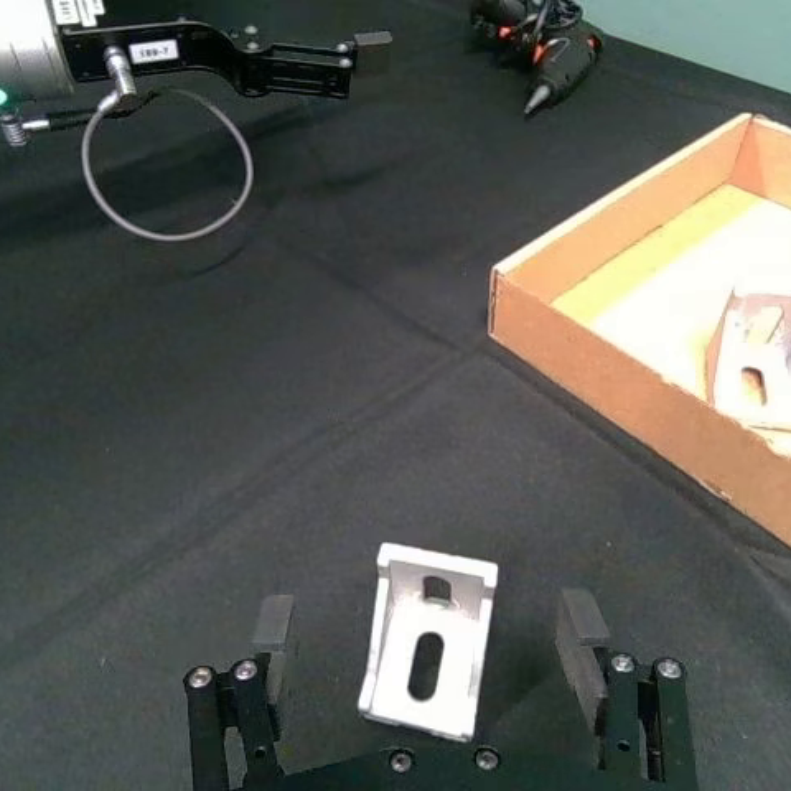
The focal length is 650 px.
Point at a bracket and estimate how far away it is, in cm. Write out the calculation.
Location: (432, 617)
Opposite edges: (371, 634), (485, 651)
Size in pixels = sqrt((485 - 371)^2 + (651 - 634)^2) = 115 px
Actual size ≈ 3.5 cm
Depth = focal length * actual size / size in pixels = 650 * 3.5 / 115 = 19.8 cm
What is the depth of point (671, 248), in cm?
34.2
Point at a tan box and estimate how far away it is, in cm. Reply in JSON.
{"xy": [612, 304], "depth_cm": 31.5}
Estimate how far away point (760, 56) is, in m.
0.569
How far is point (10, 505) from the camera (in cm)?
26.0
